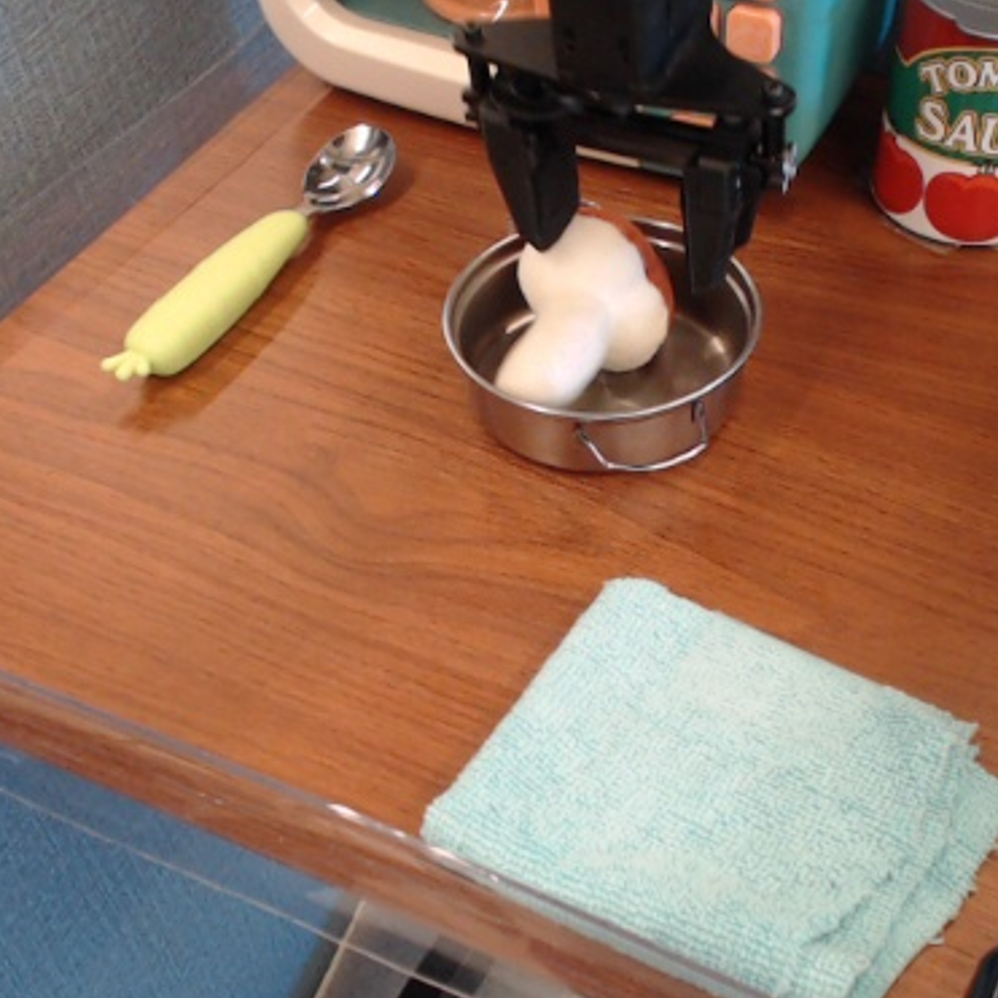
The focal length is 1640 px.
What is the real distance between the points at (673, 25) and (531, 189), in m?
0.068
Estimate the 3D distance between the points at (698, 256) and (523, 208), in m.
0.057
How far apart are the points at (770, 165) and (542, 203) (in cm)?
7.9
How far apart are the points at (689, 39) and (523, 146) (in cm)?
5.6
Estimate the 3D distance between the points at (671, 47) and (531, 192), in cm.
6.5
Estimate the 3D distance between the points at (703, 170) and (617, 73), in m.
0.035
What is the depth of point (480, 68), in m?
0.474
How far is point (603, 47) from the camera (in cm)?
43.6
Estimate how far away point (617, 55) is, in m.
0.436
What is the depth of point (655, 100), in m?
0.443
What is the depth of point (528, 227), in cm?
50.1
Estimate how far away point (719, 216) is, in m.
0.460
